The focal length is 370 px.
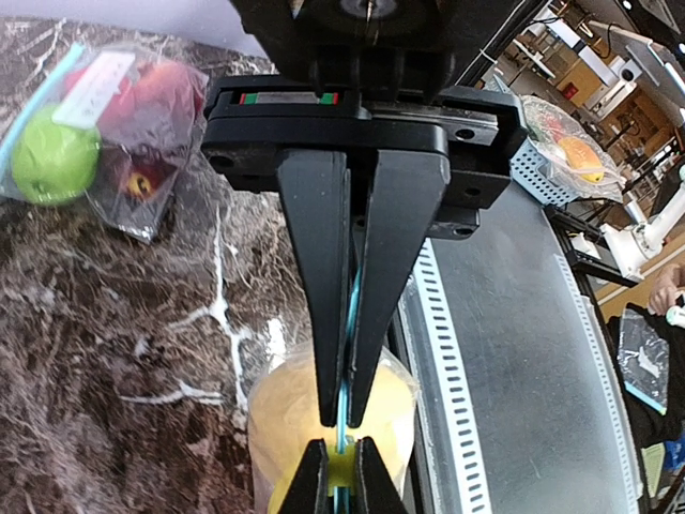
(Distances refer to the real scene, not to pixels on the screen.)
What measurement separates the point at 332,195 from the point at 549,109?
0.825m

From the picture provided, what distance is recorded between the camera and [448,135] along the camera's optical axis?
106mm

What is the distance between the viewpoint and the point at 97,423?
7.27 inches

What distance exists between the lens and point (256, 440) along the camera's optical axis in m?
0.129

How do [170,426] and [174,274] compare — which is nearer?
[170,426]

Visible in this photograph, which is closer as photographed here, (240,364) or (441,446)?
(240,364)

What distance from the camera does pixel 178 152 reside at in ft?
0.836

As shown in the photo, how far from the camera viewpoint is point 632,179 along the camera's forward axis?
3820 millimetres

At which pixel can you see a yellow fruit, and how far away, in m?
[284, 412], 0.123 m

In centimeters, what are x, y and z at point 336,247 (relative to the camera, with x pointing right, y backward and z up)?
(0.1, -9.4, 0.3)

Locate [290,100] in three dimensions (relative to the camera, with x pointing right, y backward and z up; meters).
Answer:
(-0.012, -0.099, 0.046)

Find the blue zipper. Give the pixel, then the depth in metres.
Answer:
(351, 322), 0.098 metres

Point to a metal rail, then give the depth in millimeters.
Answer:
[503, 353], 385 millimeters

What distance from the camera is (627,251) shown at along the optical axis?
705 mm

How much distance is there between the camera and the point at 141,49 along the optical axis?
0.893 feet

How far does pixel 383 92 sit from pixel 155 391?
0.224m

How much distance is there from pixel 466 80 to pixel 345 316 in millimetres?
688

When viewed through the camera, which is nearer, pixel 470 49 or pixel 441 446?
pixel 470 49

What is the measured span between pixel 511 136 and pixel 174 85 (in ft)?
0.940

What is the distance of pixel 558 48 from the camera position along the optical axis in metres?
3.554
